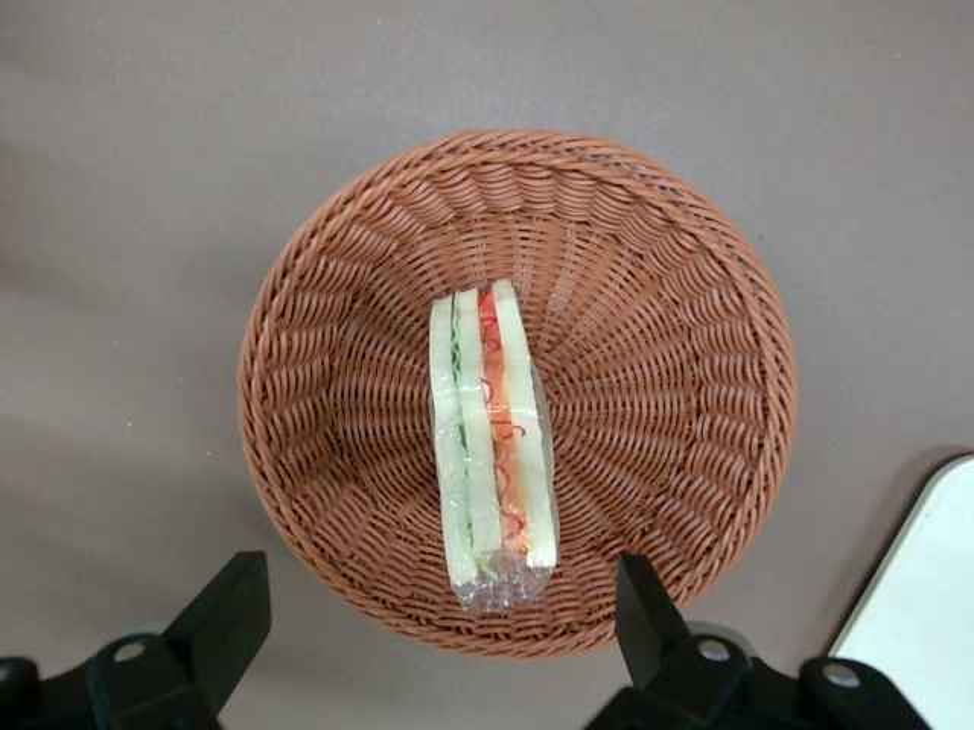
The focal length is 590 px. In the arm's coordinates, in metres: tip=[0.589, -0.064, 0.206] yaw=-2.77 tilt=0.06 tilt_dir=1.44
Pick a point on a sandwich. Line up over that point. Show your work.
Sandwich: at (487, 441)
Going straight down, the gripper lands at: (470, 436)
Error right in the image: about 0.009 m
Error up in the image: about -0.002 m
Image right, in the arm's axes = (cos(yaw), sin(yaw)) = (cos(-2.77), sin(-2.77)) = (-0.932, -0.363)
Image up, in the arm's axes = (-sin(yaw), cos(yaw)) = (0.363, -0.932)
Move = error right * image right + error up * image up = 0.009 * (-0.932, -0.363) + (-0.002) * (0.363, -0.932) = (-0.009, -0.001) m
Target = tip + move = (0.589, -0.064) + (-0.009, -0.001) = (0.580, -0.065) m
Distance to move = sqrt((-0.009)^2 + (-0.001)^2) = 0.009 m
Lined up already (within 0.02 m)? 0.009 < 0.02, so yes
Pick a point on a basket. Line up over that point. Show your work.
Basket: at (668, 304)
Going straight down, the gripper lands at: (470, 436)
Error right in the image: about 0.110 m
Error up in the image: about 0.051 m
Image right, in the arm's axes = (cos(yaw), sin(yaw)) = (cos(-2.77), sin(-2.77)) = (-0.932, -0.363)
Image up, in the arm's axes = (-sin(yaw), cos(yaw)) = (0.363, -0.932)
Move = error right * image right + error up * image up = 0.110 * (-0.932, -0.363) + 0.051 * (0.363, -0.932) = (-0.084, -0.087) m
Target = tip + move = (0.589, -0.064) + (-0.084, -0.087) = (0.505, -0.151) m
Distance to move = sqrt((-0.084)^2 + (-0.087)^2) = 0.121 m
Lined up already (within 0.02 m)? 0.121 >= 0.02, so no
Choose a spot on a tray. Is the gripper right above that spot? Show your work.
Tray: at (929, 610)
Going straight down, the gripper lands at: (470, 436)
Error right in the image: about 0.299 m
Error up in the image: about -0.156 m
Image right, in the arm's axes = (cos(yaw), sin(yaw)) = (cos(-2.77), sin(-2.77)) = (-0.932, -0.363)
Image up, in the arm's axes = (-sin(yaw), cos(yaw)) = (0.363, -0.932)
Move = error right * image right + error up * image up = 0.299 * (-0.932, -0.363) + (-0.156) * (0.363, -0.932) = (-0.335, 0.037) m
Target = tip + move = (0.589, -0.064) + (-0.335, 0.037) = (0.254, -0.027) m
Distance to move = sqrt((-0.335)^2 + 0.037^2) = 0.337 m
Lined up (within 0.02 m)? 0.337 >= 0.02, so no
